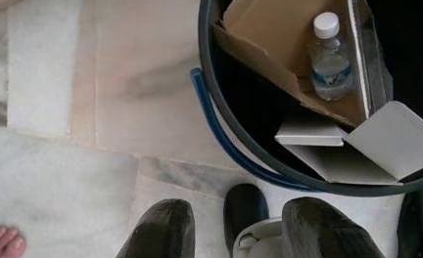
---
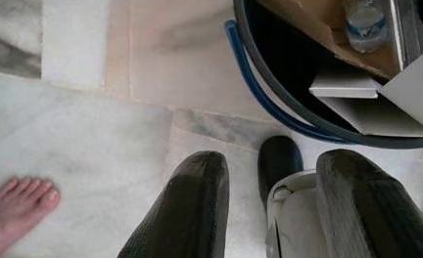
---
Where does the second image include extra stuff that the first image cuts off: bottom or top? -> bottom
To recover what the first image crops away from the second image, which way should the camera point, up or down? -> down
